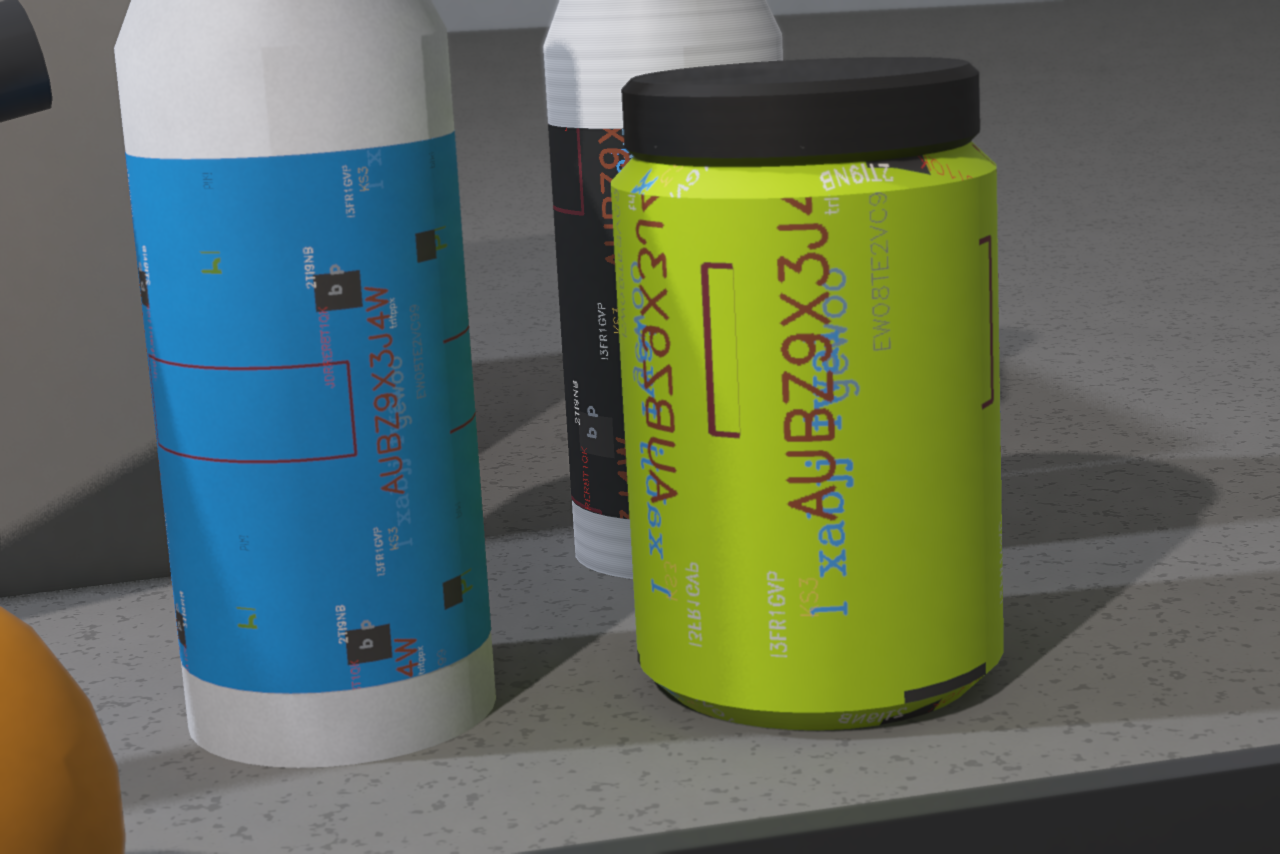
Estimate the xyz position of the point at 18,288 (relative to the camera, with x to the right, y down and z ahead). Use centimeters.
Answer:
(-15.0, -3.3, 50.5)

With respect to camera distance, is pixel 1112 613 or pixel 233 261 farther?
pixel 1112 613

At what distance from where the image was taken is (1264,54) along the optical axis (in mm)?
2121

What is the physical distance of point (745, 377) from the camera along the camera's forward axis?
385 mm

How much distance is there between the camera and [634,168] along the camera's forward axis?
40.1 cm

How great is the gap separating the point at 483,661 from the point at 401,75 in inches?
4.64

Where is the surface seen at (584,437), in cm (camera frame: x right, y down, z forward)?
(-1.3, 0.3, 50.7)

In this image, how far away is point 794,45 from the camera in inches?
108.00

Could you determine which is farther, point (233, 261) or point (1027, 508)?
point (1027, 508)

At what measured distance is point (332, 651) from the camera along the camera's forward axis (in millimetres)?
394

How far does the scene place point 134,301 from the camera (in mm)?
512

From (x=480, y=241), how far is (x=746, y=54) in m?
0.623

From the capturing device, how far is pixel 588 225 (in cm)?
49.0

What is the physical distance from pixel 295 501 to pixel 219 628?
0.032 meters

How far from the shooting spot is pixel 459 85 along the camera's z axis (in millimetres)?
2320

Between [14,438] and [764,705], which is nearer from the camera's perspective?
[764,705]
